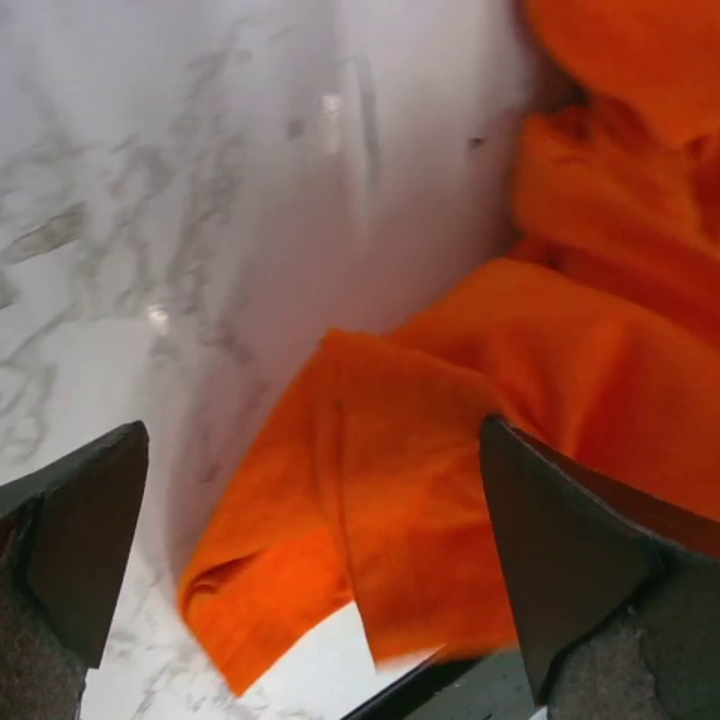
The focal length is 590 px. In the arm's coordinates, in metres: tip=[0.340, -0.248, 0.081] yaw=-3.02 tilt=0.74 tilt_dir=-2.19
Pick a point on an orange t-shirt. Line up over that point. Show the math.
Orange t-shirt: at (429, 495)
Where the gripper would land: (204, 354)
Error right in the picture ≈ 0.039 m
Error up in the picture ≈ -0.030 m
Picture right, in the arm's axes = (cos(yaw), sin(yaw)) = (cos(-3.02), sin(-3.02)) = (-0.993, -0.121)
Picture up, in the arm's axes = (-sin(yaw), cos(yaw)) = (0.121, -0.993)
Move = error right · picture right + error up · picture up = 0.039 · (-0.993, -0.121) + (-0.030) · (0.121, -0.993) = (-0.042, 0.025) m
Goal = tip + move = (0.340, -0.248) + (-0.042, 0.025) = (0.298, -0.223) m
Length of the move = √((-0.042)² + 0.025²) = 0.049 m
Lined up to begin with (within 0.02 m)? 0.049 ≥ 0.02, so no
